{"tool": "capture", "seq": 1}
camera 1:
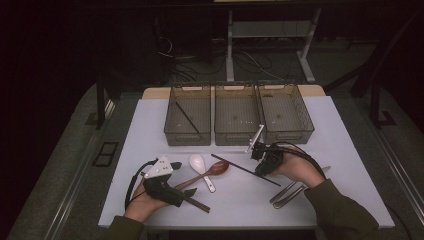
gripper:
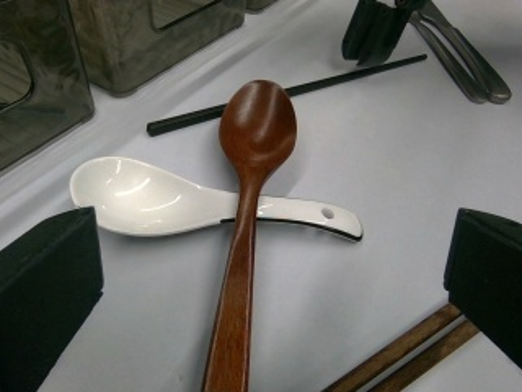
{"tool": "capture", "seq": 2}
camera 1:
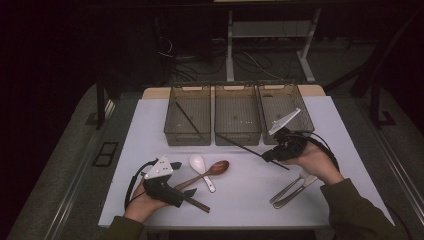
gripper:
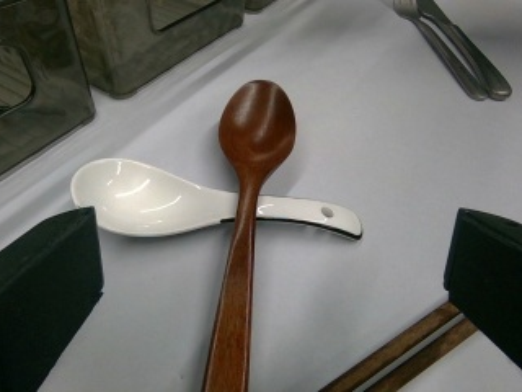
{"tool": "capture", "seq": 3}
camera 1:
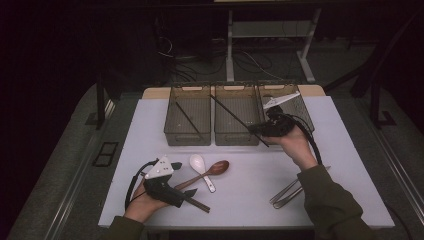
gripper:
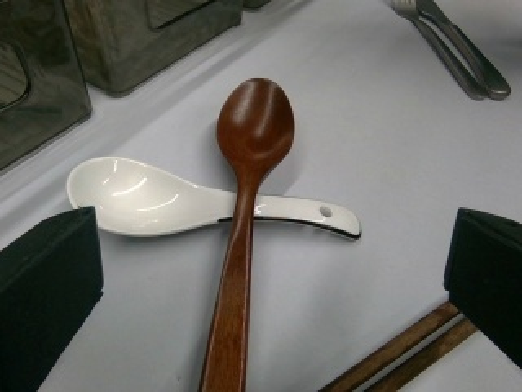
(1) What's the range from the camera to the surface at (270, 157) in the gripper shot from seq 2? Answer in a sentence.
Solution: The distance from the camera to the surface at (270, 157) in the gripper shot from seq 2 is 7.0 inches.
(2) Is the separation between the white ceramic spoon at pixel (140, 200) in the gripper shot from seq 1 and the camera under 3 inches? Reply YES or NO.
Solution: NO
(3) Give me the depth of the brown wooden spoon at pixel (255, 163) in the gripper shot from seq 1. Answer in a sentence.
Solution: Relative to the camera, the brown wooden spoon at pixel (255, 163) in the gripper shot from seq 1 sits at a depth of 6.8 inches.
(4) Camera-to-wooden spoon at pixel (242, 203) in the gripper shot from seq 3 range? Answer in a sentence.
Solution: The scene depth at the wooden spoon at pixel (242, 203) in the gripper shot from seq 3 is 6.2 inches.
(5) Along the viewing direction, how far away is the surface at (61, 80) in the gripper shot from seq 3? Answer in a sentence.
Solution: By my estimate, the surface at (61, 80) in the gripper shot from seq 3 is 7.0 inches from the camera.
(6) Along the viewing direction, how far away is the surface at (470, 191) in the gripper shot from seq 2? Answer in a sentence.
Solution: Seen from the camera, the surface at (470, 191) in the gripper shot from seq 2 lies at a depth of 8.1 inches.
